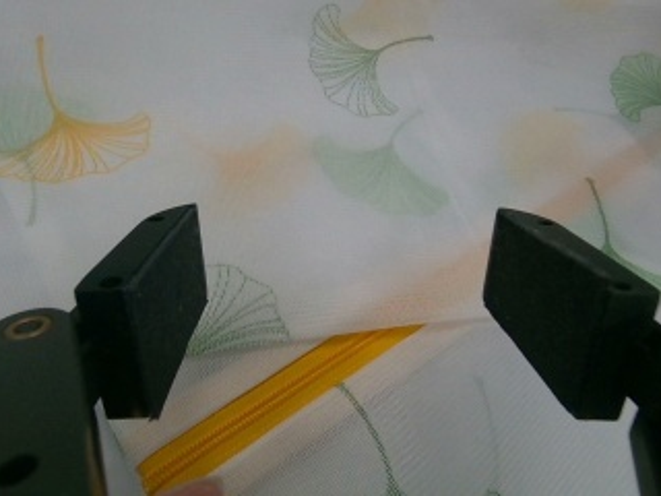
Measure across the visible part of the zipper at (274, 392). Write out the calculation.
True span ≈ 1.1 cm
Opposite edges: (266, 381), (289, 415)
Span in the image = √((289 − 266)² + (415 − 381)²) = 41 px
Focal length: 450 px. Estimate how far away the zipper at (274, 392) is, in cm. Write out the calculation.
Depth = focal length × true span / span in the image = 450 × 1.1 / 41 = 12.1 cm
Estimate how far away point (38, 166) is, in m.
0.156
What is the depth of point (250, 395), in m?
0.123
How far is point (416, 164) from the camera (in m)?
0.179
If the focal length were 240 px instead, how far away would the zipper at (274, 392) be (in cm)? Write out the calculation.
Depth = focal length × true span / span in the image = 240 × 1.1 / 41 = 6.4 cm
